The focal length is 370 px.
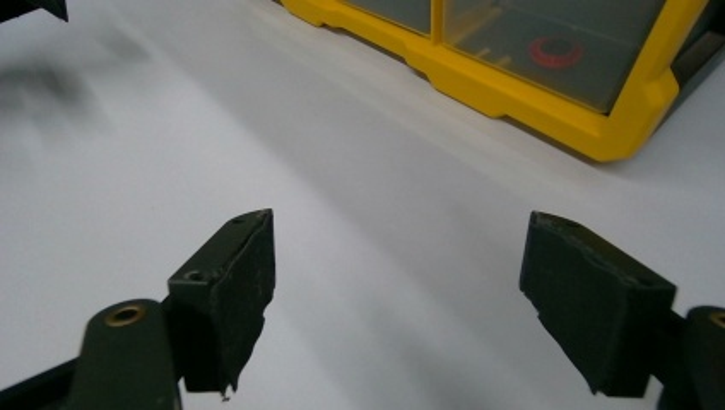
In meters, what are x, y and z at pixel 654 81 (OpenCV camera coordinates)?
(0.122, -0.052, 0.155)

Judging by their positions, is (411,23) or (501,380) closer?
(501,380)

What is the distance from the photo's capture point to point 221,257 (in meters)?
0.074

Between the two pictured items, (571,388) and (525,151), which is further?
(525,151)

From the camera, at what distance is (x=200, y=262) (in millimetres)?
73

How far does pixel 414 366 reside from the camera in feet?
0.504

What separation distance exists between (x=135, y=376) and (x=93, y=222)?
0.228 m

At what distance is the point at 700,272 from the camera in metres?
0.160

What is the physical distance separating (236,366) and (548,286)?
7.3cm

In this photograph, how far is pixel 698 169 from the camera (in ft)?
0.628

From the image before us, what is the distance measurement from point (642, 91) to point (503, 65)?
0.078 meters

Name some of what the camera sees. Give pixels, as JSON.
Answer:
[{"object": "red ring", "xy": [553, 52]}]

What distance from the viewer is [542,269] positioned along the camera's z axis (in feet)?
0.302

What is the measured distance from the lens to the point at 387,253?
7.35 inches

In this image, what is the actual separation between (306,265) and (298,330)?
1.30 inches

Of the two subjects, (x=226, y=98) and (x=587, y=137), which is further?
(x=226, y=98)

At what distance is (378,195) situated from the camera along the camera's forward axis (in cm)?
21.0

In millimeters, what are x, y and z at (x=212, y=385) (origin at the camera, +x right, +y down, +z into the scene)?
(-28, 34, 70)
